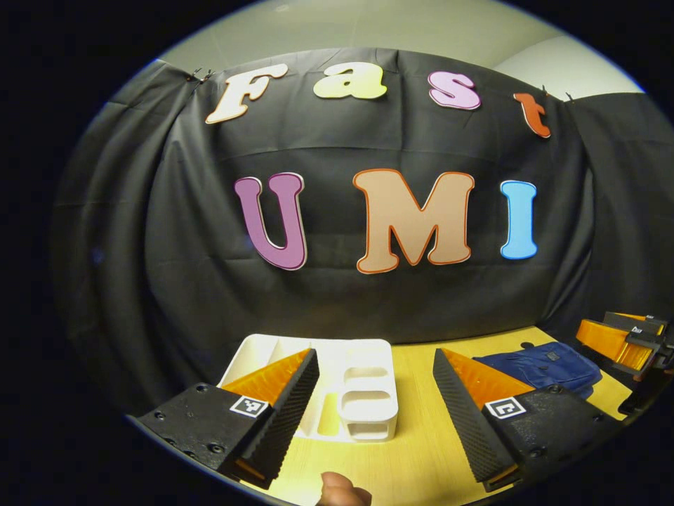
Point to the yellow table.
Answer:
(414, 450)

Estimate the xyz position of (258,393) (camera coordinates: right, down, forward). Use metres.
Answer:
(-0.042, 0.074, 0.083)

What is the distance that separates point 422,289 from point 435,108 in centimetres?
31.2

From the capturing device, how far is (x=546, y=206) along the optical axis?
0.753 feet

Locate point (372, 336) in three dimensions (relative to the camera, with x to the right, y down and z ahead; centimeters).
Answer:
(5.6, 16.0, 35.2)

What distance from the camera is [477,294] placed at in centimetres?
28.1

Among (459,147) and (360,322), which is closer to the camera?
(459,147)

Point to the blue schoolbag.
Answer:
(540, 367)

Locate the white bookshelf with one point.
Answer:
[358, 393]

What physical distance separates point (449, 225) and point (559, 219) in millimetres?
208

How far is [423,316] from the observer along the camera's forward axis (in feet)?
1.037

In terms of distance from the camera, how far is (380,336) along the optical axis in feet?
1.136

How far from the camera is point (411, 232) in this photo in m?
0.292

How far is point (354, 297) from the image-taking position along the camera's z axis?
34.6 cm

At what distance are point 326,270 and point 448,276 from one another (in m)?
0.188

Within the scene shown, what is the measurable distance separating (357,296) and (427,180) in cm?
22.2

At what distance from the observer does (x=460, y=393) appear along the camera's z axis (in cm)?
7.4

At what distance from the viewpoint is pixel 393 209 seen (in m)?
0.291
